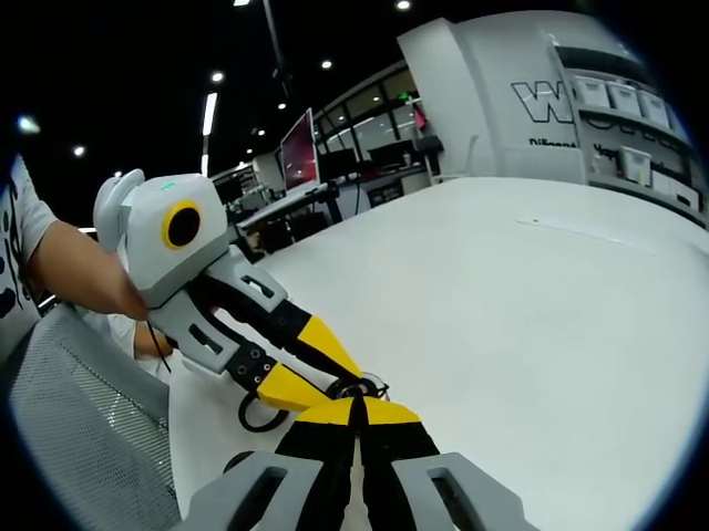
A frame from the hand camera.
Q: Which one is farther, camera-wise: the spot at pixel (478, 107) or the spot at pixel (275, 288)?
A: The spot at pixel (478, 107).
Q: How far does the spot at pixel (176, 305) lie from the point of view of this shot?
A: Roughly 11.5 cm.
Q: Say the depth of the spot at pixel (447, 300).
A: Roughly 21.7 cm.
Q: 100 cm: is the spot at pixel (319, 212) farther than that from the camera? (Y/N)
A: Y.
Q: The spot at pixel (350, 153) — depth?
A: Roughly 239.4 cm.
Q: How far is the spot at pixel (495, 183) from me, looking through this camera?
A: Roughly 70.7 cm.
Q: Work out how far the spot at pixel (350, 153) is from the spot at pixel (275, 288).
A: Roughly 268.8 cm.
